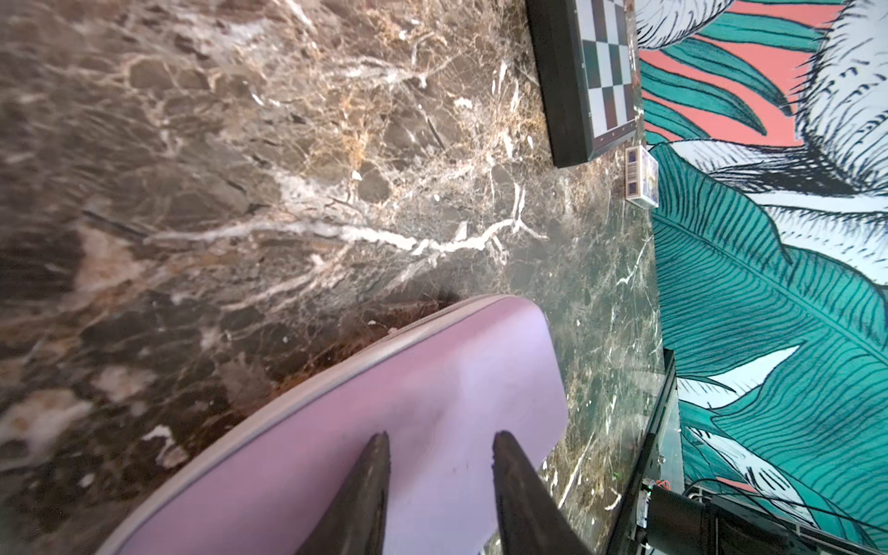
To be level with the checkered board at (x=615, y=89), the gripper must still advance 25.7 centimeters.
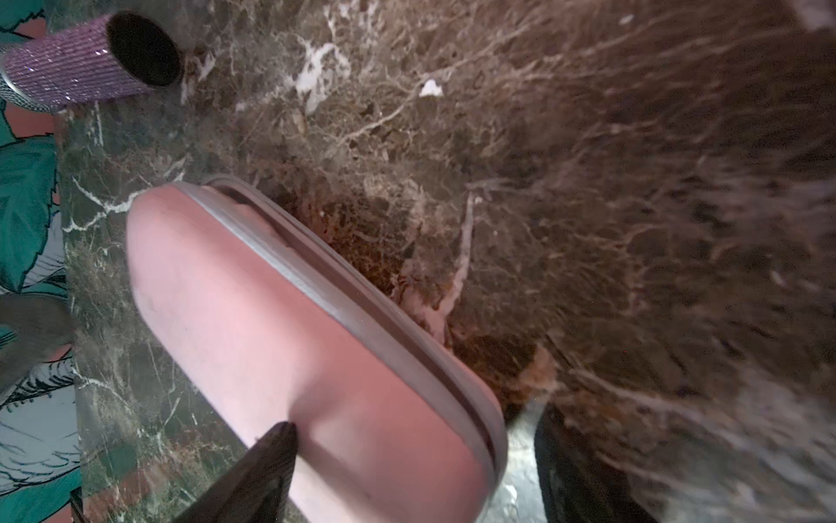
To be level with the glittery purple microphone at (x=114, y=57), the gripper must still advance 13.0 centimeters.
